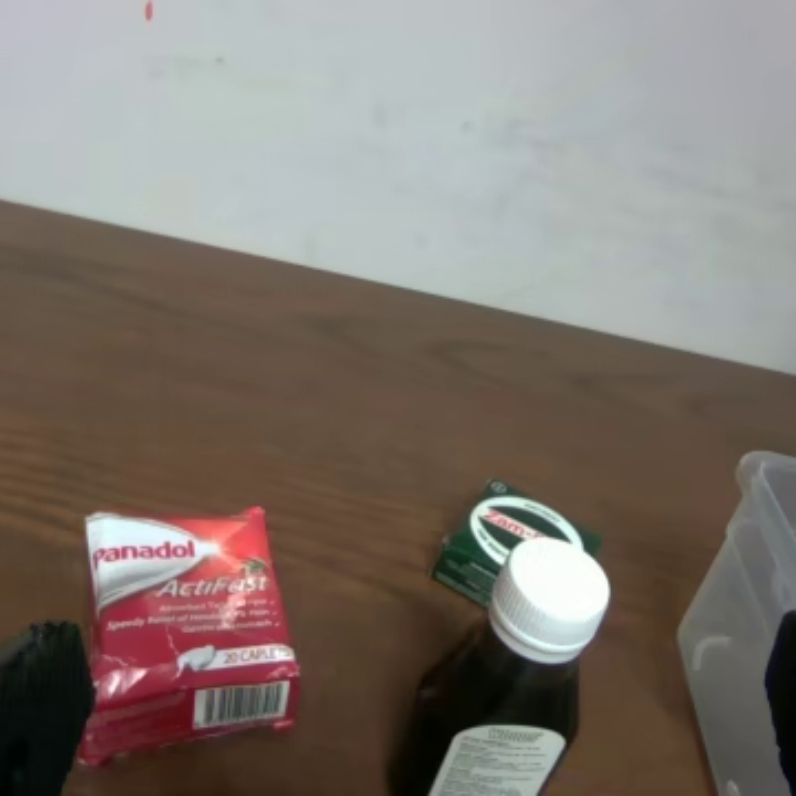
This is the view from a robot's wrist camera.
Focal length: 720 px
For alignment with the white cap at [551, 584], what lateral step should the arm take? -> 3.8 cm right.
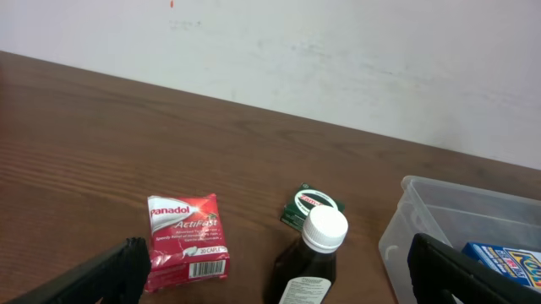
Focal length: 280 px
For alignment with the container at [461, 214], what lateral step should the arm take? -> 21.7 cm right.
